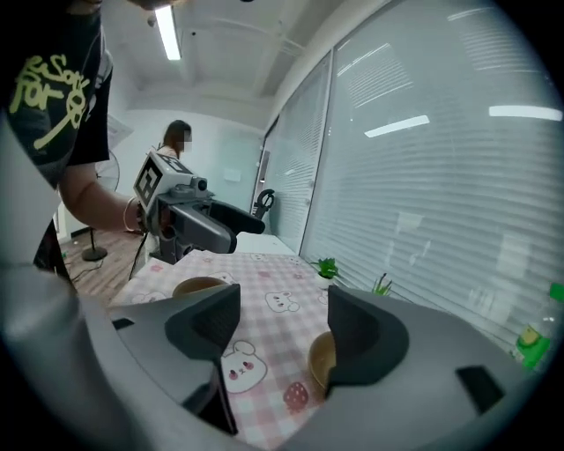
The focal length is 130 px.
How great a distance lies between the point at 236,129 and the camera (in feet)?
7.179

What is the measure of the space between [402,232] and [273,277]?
1.338 feet

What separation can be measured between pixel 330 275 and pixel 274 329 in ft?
0.811

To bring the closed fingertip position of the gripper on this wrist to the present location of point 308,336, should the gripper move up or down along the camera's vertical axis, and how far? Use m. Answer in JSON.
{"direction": "down", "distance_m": 0.179}

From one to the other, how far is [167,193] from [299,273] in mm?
473

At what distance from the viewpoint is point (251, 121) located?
89.92 inches

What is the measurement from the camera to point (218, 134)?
6.801 feet

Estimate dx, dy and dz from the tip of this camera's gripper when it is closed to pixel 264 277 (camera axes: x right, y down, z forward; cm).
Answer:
(-5.3, 13.4, 30.5)

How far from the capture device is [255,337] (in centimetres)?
19.3

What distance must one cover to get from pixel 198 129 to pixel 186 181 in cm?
275.5

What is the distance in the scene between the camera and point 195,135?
1.904 metres

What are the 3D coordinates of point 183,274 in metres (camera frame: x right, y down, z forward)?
(-0.282, 0.153, 0.310)

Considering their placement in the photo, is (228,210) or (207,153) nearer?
(228,210)

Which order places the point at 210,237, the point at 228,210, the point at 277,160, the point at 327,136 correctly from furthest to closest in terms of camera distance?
the point at 277,160, the point at 327,136, the point at 228,210, the point at 210,237

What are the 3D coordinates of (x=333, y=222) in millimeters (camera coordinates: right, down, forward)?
(209, 8, 533)

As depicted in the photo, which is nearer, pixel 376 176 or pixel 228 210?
pixel 228 210

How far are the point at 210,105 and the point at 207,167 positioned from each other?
1.324 meters

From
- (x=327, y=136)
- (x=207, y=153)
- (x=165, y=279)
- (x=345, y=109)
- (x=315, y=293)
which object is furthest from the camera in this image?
(x=207, y=153)

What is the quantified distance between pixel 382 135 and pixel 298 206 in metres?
0.568

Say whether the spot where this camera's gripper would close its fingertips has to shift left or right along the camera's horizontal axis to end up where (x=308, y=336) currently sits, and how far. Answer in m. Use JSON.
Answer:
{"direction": "right", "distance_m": 0.058}

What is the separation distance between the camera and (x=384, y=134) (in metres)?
0.331

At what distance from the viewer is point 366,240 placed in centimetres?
38.7

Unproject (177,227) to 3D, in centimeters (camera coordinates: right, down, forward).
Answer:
(-12.3, 0.8, 13.1)

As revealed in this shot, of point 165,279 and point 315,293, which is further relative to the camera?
point 315,293

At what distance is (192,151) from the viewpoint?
1.938 metres

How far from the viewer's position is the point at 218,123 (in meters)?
2.034

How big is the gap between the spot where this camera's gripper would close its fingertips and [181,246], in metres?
0.155
